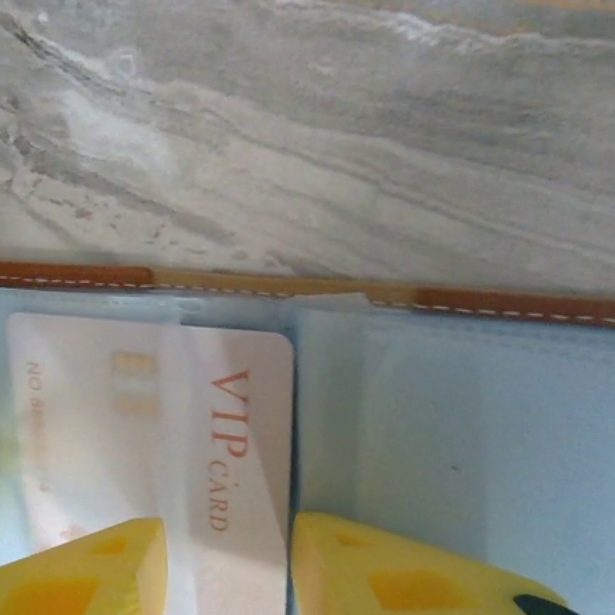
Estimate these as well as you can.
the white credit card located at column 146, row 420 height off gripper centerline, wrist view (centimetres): up 1.6
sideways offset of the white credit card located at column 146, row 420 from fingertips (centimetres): left 1.5
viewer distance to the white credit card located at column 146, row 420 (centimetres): 9.7
